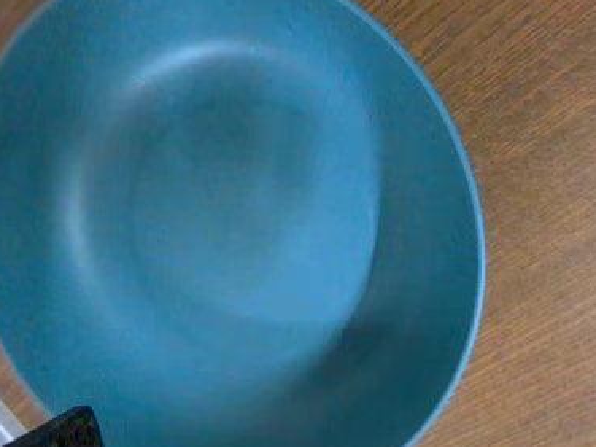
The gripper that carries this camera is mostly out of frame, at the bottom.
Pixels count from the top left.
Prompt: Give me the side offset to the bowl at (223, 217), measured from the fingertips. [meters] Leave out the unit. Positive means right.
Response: -0.054

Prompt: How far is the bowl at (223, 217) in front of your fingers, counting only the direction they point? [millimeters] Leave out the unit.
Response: 141

